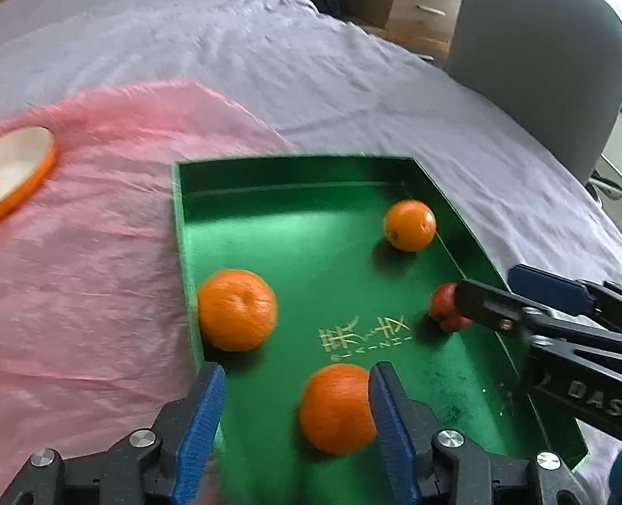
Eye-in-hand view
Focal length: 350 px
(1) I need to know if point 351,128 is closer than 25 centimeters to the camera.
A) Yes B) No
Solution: B
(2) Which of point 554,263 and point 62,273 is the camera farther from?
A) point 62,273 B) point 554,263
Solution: B
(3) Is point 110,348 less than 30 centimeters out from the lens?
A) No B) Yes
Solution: B
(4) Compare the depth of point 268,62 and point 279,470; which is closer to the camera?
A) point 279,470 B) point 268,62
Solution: A
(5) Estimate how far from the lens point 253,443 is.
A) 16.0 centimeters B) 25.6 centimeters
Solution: A
